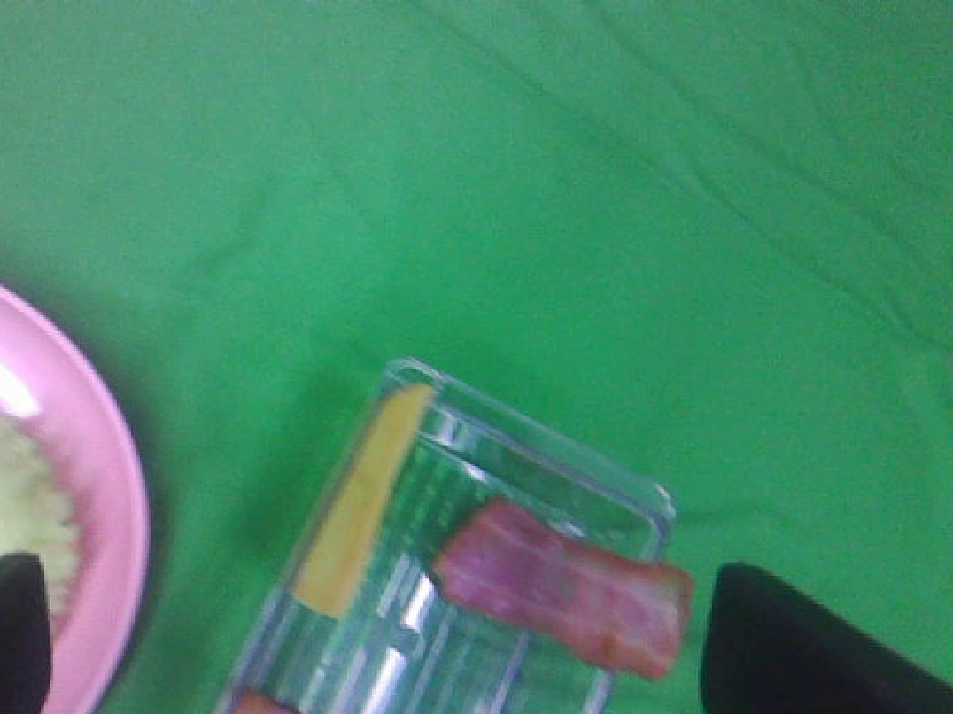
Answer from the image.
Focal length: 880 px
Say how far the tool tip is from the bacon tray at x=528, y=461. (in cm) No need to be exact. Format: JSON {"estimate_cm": 25}
